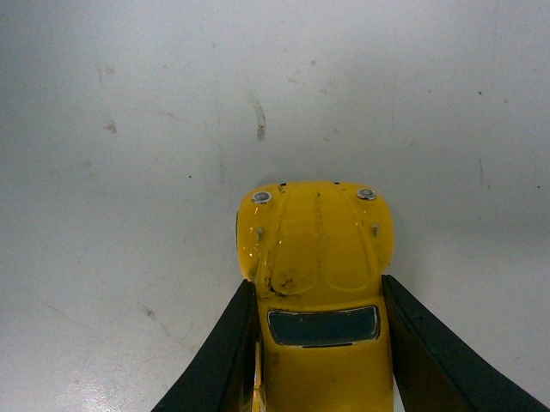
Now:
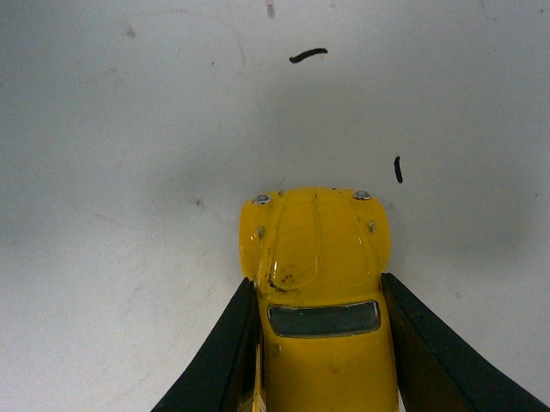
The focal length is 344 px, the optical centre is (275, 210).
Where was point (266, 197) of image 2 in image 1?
moved
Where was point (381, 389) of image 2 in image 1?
moved
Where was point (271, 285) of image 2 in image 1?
moved
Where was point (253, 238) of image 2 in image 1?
moved
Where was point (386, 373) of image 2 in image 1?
moved
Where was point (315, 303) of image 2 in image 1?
moved
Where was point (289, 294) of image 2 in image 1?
moved
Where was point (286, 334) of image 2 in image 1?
moved
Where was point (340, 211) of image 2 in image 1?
moved
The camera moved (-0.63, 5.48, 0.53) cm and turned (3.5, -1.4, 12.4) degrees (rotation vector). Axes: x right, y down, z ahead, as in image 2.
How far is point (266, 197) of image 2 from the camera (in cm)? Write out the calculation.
Match in image 1: it moved, so can't triangulate
Depth ~ 9.9 cm
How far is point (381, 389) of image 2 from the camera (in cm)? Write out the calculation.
Match in image 1: it moved, so can't triangulate
Depth ~ 8.1 cm
